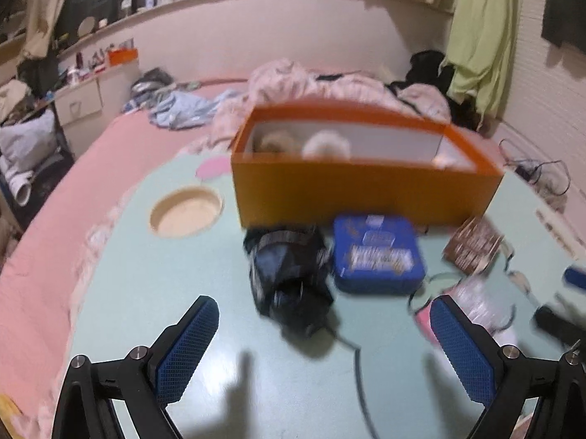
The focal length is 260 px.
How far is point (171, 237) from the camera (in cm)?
18.7
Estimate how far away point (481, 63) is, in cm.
72.6
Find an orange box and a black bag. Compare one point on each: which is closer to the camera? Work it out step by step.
Orange box: at (390, 175), depth ≈ 17.6 cm
Black bag: at (288, 272), depth ≈ 11.7 cm
Depths: 11.7 < 17.6
Answer: black bag
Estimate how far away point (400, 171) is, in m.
0.175
